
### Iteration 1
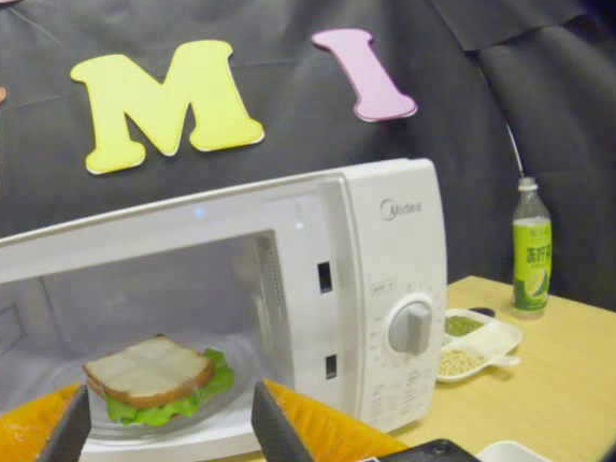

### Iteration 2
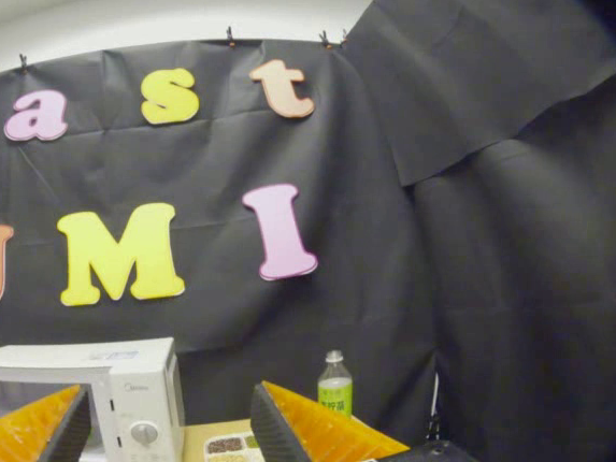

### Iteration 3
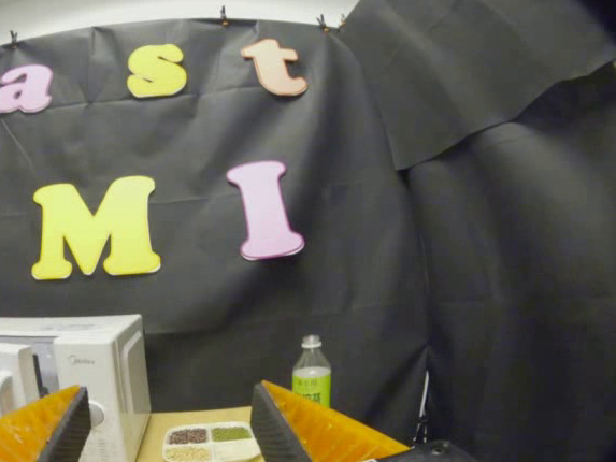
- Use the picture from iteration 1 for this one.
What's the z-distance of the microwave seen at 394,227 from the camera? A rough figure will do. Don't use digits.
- Nine inches.
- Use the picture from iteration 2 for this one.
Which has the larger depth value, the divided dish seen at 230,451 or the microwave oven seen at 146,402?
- The divided dish.
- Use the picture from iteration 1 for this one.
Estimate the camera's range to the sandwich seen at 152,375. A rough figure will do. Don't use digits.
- Ten inches.
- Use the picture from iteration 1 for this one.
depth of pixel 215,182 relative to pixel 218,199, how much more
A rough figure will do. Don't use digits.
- Sixteen inches.
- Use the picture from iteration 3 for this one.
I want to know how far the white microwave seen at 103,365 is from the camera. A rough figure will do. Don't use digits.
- Thirteen inches.
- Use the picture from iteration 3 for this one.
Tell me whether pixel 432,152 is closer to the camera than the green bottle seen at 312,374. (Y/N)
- N.
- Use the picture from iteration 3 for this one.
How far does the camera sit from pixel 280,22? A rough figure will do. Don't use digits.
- Forty-three inches.
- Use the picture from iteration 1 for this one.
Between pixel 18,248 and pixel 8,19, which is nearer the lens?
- Pixel 18,248.
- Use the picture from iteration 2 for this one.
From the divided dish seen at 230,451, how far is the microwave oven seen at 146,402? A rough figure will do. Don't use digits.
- Nine inches.
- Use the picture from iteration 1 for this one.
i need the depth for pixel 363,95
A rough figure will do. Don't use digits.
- Twenty-eight inches.
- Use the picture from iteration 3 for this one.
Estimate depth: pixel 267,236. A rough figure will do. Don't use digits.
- Thirty-four inches.
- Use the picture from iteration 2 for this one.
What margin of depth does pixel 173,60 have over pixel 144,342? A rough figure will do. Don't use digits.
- Fifteen inches.
